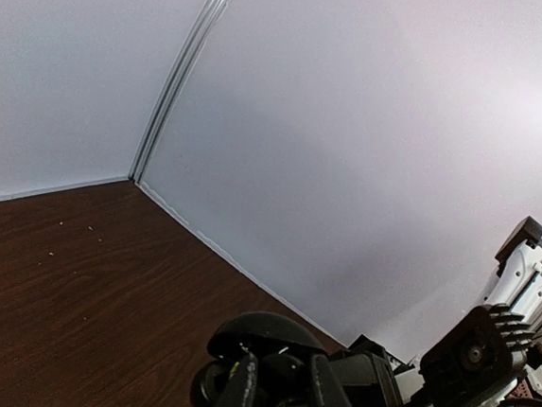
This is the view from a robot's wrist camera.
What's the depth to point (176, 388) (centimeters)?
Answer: 36.2 cm
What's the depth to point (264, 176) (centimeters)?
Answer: 69.7 cm
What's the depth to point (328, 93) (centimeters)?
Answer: 61.8 cm
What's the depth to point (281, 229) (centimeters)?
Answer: 70.0 cm
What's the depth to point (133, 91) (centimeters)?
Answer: 64.8 cm
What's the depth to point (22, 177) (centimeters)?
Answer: 49.1 cm
